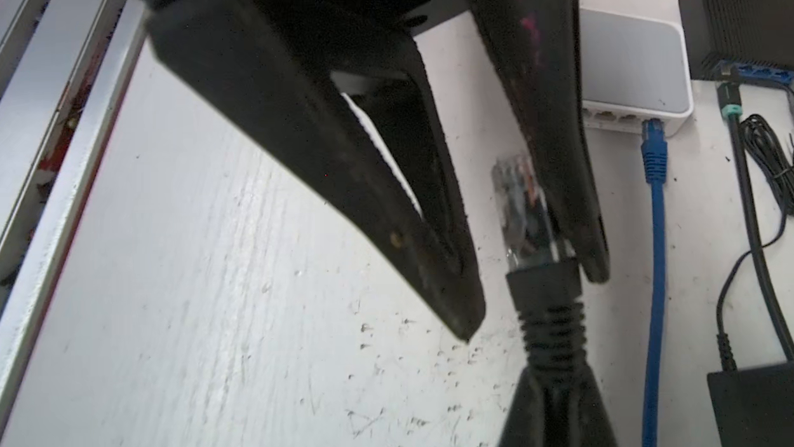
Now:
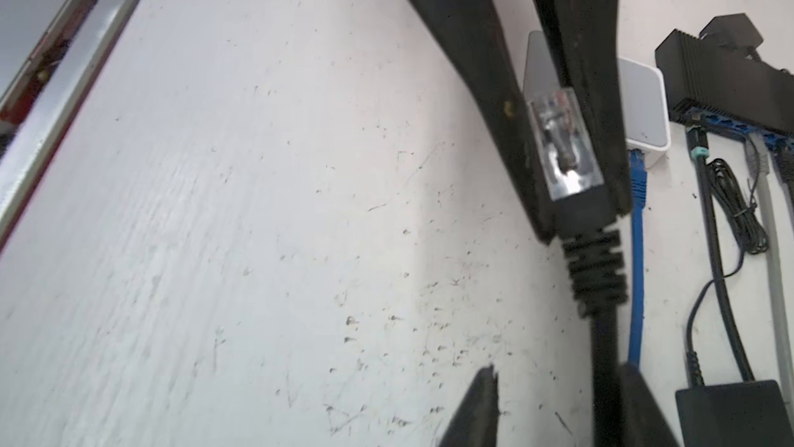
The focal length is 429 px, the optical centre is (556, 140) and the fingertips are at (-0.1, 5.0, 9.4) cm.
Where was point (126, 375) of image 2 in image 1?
[168, 394]
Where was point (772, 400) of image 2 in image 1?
out of view
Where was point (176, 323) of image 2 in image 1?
[206, 344]
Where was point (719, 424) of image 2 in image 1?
[749, 412]
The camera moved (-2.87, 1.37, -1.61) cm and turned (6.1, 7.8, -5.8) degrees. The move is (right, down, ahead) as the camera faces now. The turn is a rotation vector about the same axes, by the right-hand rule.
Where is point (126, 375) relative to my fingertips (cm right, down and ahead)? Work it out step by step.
In image 1: (168, 394)
Lens distortion: small
With the camera's turn undone = (168, 394) rotated by (-6.1, -7.8, 5.8) degrees = (-26, 454)
Shift in x = -26 - 126 = -152 px
Pixels from centre = -26 - 556 = -582 px
Depth = (focal length * move right - pixels from centre * move ahead) / shift = (429 * (-2.87) - (-582) * (-1.61)) / (-152) = (-1231.23 - 937.02) / (-152) = -2168.25 / (-152) = 14.3 cm
Right of the camera: about -14.4 cm
Down from the camera: about 7.4 cm
Offset = (right, down, depth) - fingertips = (-14.4, 7.4, 14.3) - (-0.1, 5.0, 9.4) = (-14.3, 2.4, 4.9) cm
Is that point where the fingertips would close? no
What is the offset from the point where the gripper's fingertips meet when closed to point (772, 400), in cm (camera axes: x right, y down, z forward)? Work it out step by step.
In image 1: out of view, so can't triangulate
Depth: about 21.7 cm
Right of the camera: about 11.0 cm
Down from the camera: about 12.3 cm
Offset = (right, down, depth) - fingertips = (11.0, 12.3, 21.7) - (-0.1, 5.0, 9.4) = (11.1, 7.3, 12.3) cm
Is that point where the fingertips would close? no
